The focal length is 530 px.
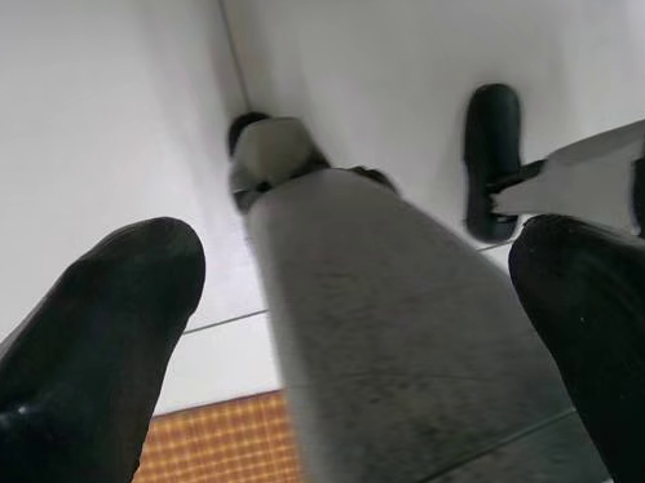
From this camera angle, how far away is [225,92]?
0.564 m

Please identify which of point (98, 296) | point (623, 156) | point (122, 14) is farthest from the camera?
point (122, 14)

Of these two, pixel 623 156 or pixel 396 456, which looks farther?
pixel 623 156

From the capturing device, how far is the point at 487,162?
0.618 metres

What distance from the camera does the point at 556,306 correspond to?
3.47 inches

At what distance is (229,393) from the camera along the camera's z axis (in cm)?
65.3

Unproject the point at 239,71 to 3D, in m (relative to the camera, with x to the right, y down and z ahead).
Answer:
(-0.090, -0.186, 0.562)

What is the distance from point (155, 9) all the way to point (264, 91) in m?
0.139

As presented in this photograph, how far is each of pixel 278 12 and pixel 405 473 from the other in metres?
0.549

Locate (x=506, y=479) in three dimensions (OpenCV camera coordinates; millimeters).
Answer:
(30, 38, 87)

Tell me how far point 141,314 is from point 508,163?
1.966 feet

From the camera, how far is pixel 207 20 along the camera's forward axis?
0.543 meters

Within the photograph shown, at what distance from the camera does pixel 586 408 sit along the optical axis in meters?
0.082

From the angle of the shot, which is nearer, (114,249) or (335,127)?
(114,249)

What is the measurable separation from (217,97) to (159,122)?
0.224 ft

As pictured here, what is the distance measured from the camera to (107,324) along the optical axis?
0.226 feet

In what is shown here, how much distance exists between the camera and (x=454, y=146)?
0.628 metres

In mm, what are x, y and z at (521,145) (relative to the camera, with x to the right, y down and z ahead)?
(246, -119, 644)

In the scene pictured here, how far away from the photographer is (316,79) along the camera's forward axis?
1.899ft

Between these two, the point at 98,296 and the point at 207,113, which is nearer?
the point at 98,296

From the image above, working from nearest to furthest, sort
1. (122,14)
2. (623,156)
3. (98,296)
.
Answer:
1. (98,296)
2. (623,156)
3. (122,14)
